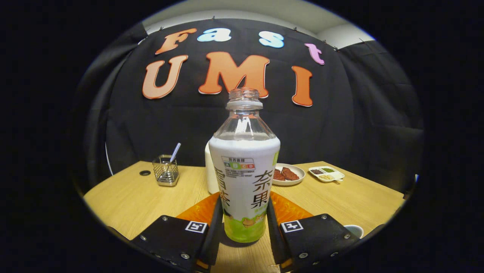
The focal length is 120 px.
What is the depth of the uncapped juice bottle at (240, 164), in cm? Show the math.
Physical size ~ 4.9 cm
Edge pixels: (211, 159), (274, 171)
Size in the image = sqrt((274 - 211)**2 + (171 - 159)**2) = 64 px
Depth = focal length * physical size / size in the image = 120 * 4.9 / 64 = 9.2 cm
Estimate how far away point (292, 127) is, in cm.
63.4
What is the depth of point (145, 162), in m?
0.488
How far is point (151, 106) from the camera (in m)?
0.483
